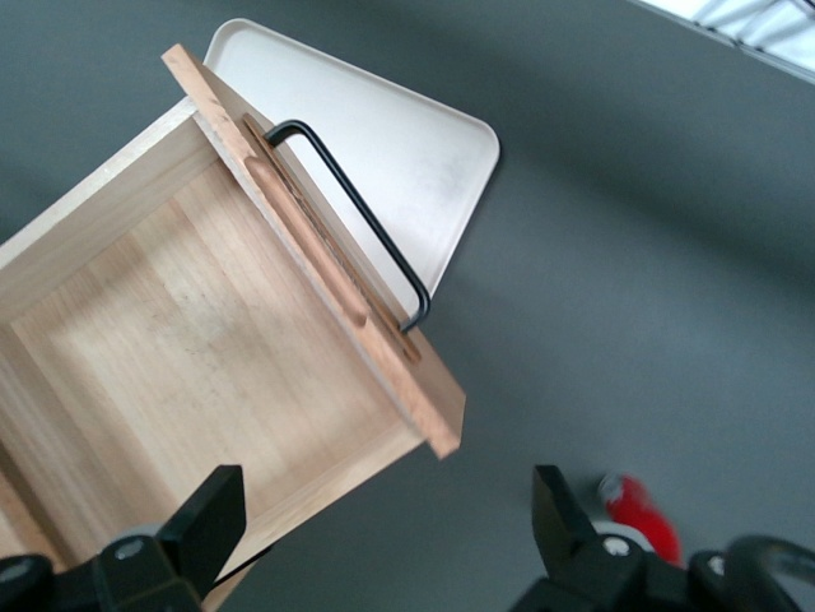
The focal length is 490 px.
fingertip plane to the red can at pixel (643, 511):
303 mm
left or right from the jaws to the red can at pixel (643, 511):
Right
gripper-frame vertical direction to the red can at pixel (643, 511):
Down
